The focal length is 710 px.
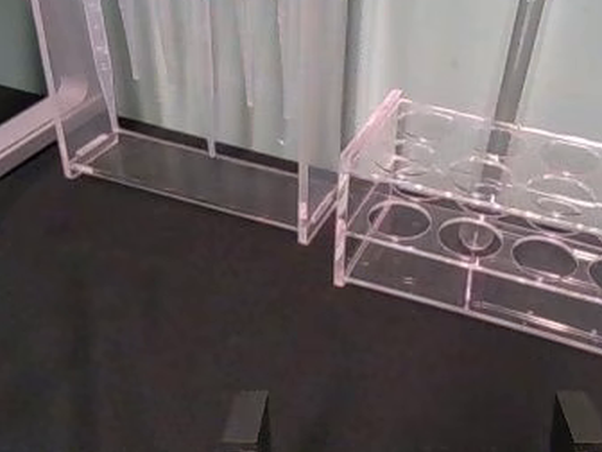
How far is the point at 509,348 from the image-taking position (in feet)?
1.021

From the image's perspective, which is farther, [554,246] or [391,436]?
[554,246]

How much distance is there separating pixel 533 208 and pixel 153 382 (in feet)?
0.668

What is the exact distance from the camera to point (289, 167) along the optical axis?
436 millimetres

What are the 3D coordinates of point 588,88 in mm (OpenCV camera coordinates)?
(144, -68, 336)

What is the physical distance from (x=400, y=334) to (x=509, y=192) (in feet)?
0.331

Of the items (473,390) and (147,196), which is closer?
(473,390)

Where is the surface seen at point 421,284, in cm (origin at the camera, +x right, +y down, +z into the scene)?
(5.9, 2.8, 34.1)

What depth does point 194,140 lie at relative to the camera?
459 mm

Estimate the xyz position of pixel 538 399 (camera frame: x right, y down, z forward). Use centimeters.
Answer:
(9.9, 7.2, 28.9)

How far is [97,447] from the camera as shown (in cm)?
27.6

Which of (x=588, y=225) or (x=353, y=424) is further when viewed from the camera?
(x=588, y=225)

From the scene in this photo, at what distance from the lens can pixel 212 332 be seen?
1.058 ft

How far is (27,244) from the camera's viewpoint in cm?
37.3

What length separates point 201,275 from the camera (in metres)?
0.354

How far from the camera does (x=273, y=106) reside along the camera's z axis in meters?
0.428

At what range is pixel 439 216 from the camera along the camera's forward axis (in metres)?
0.362

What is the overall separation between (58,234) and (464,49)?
0.758ft

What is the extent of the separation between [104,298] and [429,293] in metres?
0.152

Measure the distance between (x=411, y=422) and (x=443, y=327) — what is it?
0.185ft

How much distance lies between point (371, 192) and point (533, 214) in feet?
0.279
